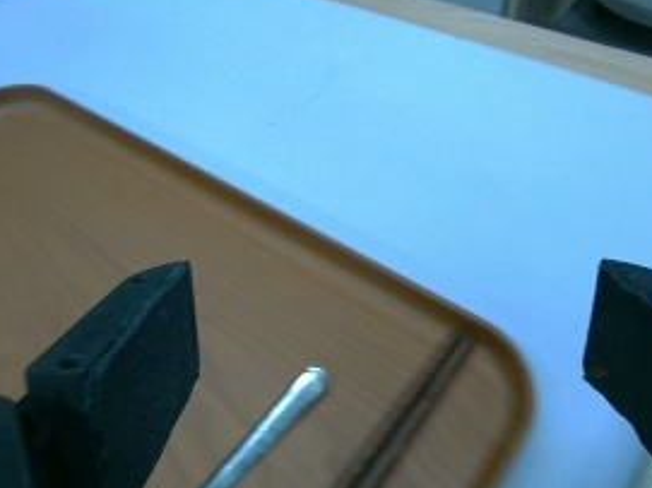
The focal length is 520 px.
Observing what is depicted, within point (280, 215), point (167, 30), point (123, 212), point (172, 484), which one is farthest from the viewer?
point (167, 30)

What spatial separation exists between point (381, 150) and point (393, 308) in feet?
0.381

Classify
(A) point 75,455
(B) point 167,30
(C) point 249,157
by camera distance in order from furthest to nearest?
(B) point 167,30
(C) point 249,157
(A) point 75,455

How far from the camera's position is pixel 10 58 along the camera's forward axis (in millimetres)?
410

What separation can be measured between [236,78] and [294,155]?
0.102 m

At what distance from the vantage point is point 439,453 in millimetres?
181

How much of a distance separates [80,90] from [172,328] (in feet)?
1.119

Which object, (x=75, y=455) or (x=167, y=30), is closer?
(x=75, y=455)

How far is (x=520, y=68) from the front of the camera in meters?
0.358

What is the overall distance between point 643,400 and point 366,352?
0.135m

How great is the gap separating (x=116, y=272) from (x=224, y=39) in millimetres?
239

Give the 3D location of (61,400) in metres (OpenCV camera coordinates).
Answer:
(-0.032, 0.019, 0.064)

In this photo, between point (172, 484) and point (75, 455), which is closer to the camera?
point (75, 455)

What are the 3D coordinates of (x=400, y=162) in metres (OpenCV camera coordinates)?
(0.043, -0.046, 0.296)

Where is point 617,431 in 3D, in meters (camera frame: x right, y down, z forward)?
(0.106, 0.069, 0.184)

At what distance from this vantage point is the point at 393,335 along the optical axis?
215 millimetres

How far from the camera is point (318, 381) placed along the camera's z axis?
8.00 inches

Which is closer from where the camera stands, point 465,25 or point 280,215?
point 280,215

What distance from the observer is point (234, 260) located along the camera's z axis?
0.249m

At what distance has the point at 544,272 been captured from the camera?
236 millimetres

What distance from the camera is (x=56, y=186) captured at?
0.970 ft

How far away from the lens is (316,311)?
22.6 centimetres

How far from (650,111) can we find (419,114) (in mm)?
143
